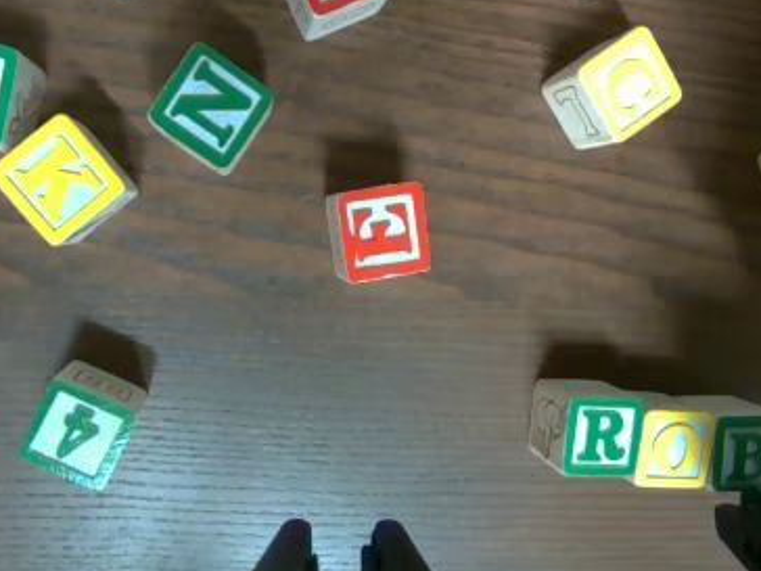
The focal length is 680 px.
the red-lettered cube @ (379, 214) range from camera - 22.6 centimeters.
the red-lettered cube @ (379, 214) width estimate - 3.2 centimeters.
the yellow block @ (626, 76) grip opening - 2.9 centimeters.
the yellow block @ (626, 76) depth estimate - 23.2 centimeters.
